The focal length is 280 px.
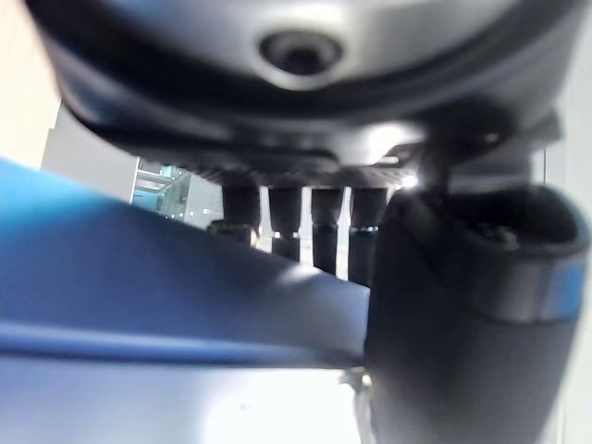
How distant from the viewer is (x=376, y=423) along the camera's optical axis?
0.211 ft

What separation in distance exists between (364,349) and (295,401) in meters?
0.020

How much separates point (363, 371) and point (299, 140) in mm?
56

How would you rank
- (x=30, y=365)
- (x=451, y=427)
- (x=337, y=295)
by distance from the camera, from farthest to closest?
1. (x=337, y=295)
2. (x=451, y=427)
3. (x=30, y=365)

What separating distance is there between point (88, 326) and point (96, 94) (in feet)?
0.129

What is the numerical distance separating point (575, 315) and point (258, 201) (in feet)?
0.329

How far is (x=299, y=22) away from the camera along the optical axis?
1.52 inches

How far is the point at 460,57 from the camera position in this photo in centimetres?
4.2

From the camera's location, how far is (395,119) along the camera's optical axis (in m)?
0.050

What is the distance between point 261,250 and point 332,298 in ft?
0.078

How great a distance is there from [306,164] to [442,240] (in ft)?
0.115

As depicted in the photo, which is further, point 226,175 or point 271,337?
point 226,175

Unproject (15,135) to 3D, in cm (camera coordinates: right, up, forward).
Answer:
(-36.6, 13.3, 33.3)

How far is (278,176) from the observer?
0.083 metres

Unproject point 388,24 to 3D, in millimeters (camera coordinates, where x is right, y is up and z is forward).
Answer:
(11, 31, 39)

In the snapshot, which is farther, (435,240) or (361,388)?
(361,388)

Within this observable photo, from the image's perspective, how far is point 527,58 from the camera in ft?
0.140

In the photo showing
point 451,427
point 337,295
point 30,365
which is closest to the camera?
point 30,365

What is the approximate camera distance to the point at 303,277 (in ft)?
0.245

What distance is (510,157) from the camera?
0.051m

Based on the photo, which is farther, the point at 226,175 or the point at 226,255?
the point at 226,175

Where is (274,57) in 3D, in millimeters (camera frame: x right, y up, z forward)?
(-5, 29, 43)

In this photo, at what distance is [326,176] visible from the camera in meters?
0.079
